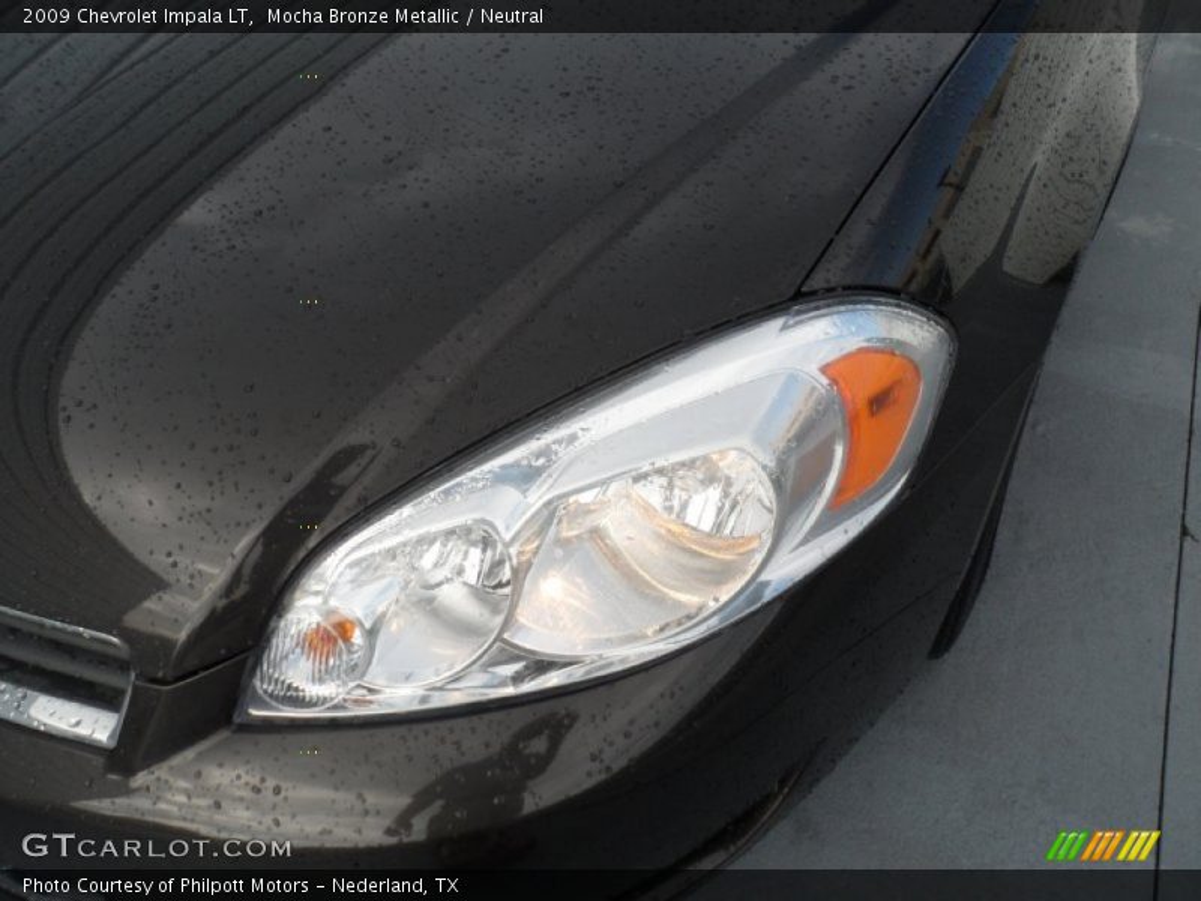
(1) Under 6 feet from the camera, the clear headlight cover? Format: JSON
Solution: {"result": true}
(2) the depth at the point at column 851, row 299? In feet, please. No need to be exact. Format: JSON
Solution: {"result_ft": 5}
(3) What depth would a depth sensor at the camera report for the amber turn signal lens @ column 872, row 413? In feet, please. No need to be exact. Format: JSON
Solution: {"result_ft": 5}
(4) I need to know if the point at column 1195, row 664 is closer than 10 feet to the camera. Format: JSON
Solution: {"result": true}
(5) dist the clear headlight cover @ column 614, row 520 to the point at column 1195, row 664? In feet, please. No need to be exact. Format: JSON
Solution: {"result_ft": 3}
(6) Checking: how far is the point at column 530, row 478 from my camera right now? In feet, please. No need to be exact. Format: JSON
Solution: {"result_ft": 4}
